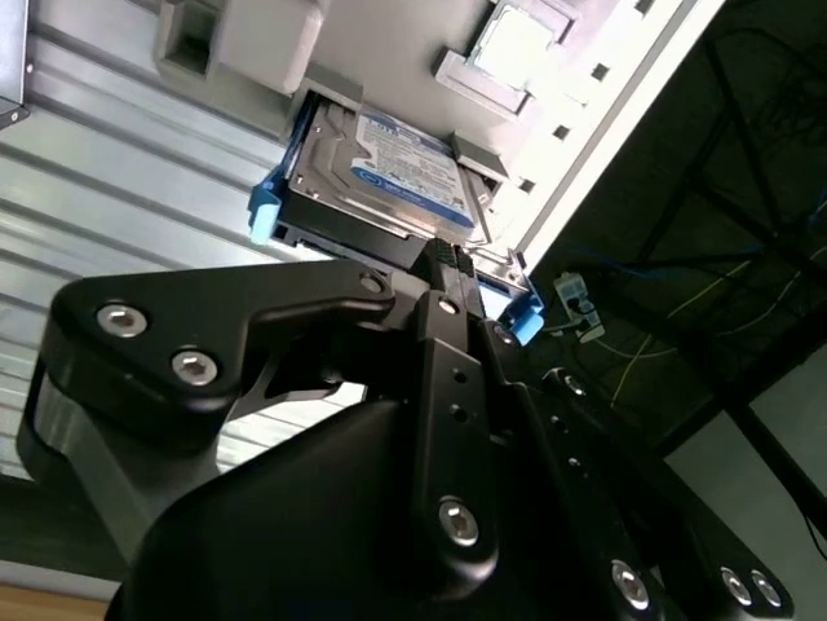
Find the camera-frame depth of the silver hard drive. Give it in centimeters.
22.1 cm
